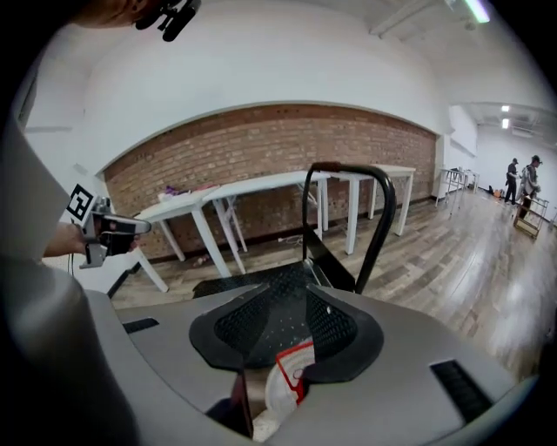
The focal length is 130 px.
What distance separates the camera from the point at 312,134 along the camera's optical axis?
3.803 ft

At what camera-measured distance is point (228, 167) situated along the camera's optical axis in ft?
3.72

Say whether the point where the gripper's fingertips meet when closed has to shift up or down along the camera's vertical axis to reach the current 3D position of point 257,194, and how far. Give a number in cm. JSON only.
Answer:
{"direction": "up", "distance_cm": 32.7}

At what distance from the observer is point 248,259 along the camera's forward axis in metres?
1.28

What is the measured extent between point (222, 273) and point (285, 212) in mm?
873

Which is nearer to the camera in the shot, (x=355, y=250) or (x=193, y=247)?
(x=355, y=250)

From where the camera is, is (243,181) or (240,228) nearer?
(243,181)

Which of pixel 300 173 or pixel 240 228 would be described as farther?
pixel 240 228

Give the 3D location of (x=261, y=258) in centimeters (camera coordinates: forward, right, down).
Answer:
(127.0, -24.5, 36.3)

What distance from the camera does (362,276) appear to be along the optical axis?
0.29 metres

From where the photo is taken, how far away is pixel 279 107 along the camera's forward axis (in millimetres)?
1000

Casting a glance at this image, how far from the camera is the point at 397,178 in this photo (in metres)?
1.57

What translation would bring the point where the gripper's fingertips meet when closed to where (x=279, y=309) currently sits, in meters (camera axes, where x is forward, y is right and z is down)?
(0.505, -0.027, 0.405)

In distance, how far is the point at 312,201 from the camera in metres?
1.08

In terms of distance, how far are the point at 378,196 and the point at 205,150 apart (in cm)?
214.6

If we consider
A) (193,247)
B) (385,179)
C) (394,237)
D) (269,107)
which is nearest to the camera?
(385,179)

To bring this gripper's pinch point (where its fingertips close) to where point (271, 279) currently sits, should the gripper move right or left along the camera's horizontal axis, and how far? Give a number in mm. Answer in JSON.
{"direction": "left", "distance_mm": 91}

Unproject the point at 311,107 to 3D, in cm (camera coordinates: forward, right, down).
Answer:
(104.3, 24.4, -112.5)

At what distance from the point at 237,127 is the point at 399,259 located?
6.171ft

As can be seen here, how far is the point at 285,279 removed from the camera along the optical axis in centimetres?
79.4

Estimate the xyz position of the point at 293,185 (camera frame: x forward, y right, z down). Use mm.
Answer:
(1329, 78, -371)

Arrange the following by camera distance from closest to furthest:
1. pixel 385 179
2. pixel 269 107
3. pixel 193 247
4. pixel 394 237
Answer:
pixel 385 179
pixel 269 107
pixel 394 237
pixel 193 247

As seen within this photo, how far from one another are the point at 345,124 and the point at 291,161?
749mm

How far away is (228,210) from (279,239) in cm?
71.4

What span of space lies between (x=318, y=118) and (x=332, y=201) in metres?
0.92

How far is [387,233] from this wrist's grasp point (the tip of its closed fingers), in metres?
0.26

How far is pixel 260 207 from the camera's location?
135.4cm
